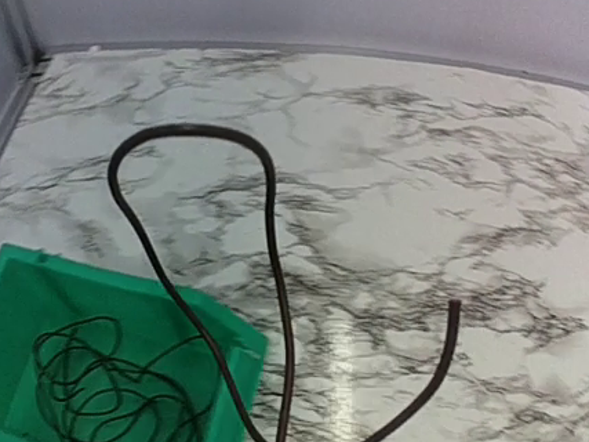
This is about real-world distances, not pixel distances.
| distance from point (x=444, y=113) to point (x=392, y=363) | 27 centimetres |
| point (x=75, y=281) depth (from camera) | 26 centimetres |
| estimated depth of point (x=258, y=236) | 37 centimetres |
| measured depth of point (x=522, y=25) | 48 centimetres |
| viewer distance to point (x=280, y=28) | 51 centimetres |
